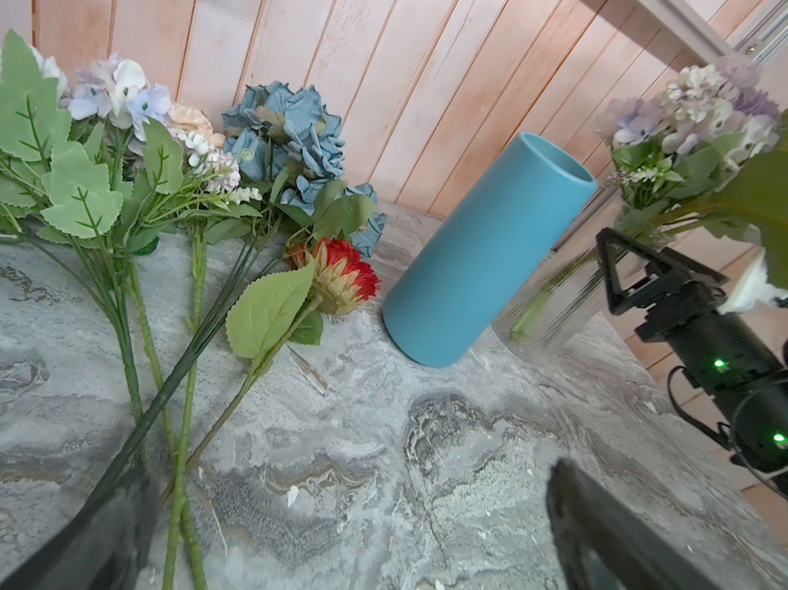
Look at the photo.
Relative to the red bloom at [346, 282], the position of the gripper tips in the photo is lower.
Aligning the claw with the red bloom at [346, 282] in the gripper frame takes 0.001 m right and 0.089 m down.
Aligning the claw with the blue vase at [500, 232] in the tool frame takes 0.125 m right and 0.039 m down.
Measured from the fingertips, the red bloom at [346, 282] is 0.261 m away.
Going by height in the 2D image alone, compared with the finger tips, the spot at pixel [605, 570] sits lower.
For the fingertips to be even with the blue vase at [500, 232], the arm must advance 0.230 m.
